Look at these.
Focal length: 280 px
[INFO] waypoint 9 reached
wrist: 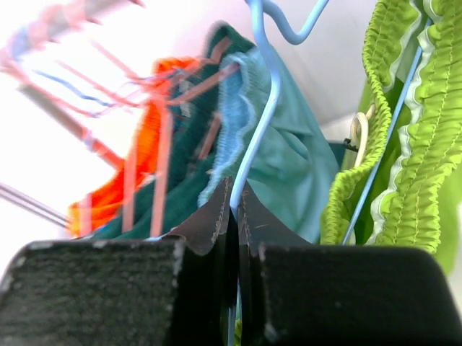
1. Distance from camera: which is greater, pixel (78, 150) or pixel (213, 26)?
pixel (78, 150)
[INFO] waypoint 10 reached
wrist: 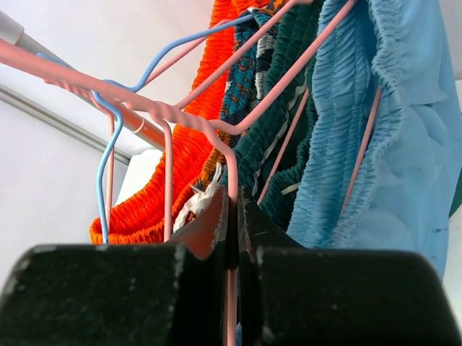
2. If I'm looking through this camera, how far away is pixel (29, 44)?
8.6 inches
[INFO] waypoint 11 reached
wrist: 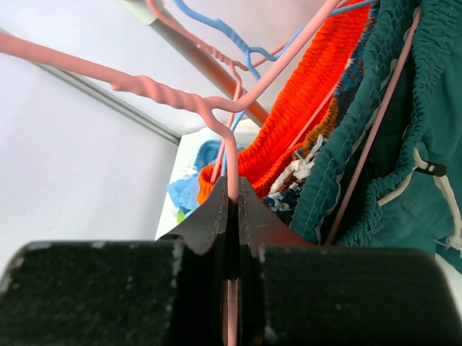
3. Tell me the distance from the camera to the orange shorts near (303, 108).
11.6 inches
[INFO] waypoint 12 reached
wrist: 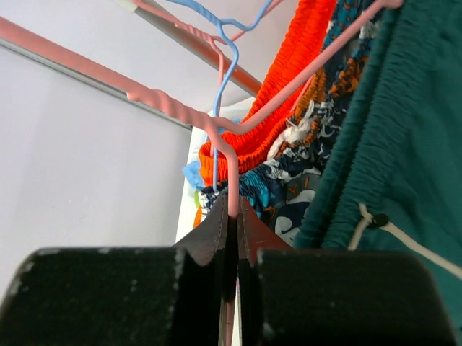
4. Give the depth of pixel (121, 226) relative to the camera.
32.3 inches
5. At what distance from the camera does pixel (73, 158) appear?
29.5 inches
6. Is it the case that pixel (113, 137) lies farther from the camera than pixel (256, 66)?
yes
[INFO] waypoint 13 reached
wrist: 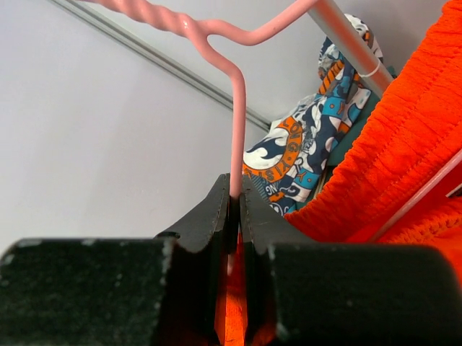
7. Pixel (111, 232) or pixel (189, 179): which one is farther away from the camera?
pixel (189, 179)
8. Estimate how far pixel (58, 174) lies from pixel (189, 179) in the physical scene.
12.8 inches
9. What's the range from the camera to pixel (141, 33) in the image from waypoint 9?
20.0 inches
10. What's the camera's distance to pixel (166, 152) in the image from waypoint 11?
38.6 inches
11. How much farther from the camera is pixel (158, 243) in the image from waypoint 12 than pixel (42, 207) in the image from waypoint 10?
6.4 inches
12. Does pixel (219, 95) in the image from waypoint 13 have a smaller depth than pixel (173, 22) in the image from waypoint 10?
no
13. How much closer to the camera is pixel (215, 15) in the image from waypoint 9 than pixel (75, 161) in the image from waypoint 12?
9.9 inches
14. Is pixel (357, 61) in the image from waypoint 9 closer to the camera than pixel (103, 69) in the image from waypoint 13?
yes
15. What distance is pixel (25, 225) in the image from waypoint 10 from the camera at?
27.5 inches
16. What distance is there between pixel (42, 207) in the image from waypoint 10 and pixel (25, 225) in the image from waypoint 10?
2.3 inches
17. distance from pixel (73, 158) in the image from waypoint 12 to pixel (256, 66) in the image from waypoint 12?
21.4 inches
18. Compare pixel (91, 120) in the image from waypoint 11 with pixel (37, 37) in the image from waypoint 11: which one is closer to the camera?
pixel (37, 37) in the image from waypoint 11
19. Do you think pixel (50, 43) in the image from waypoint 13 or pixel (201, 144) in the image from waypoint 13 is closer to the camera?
pixel (50, 43) in the image from waypoint 13
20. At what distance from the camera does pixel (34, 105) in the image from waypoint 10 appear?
28.3 inches
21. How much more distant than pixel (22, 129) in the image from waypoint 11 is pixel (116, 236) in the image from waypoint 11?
5.8 inches
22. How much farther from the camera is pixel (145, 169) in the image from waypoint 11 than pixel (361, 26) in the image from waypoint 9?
14.7 inches
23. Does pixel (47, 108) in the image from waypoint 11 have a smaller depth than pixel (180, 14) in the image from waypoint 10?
no
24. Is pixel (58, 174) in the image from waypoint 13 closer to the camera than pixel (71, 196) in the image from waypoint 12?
yes
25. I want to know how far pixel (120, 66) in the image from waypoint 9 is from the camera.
21.5 inches
